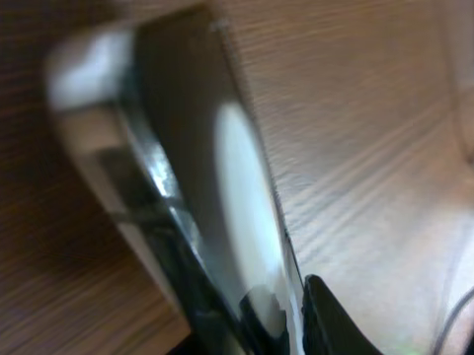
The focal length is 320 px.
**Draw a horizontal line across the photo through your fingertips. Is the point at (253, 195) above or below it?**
Above.

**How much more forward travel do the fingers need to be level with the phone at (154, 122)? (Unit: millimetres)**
Roughly 14 mm.

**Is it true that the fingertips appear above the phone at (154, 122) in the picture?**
No.

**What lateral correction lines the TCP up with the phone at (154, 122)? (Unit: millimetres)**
35 mm to the left.

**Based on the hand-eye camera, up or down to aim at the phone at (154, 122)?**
Up.

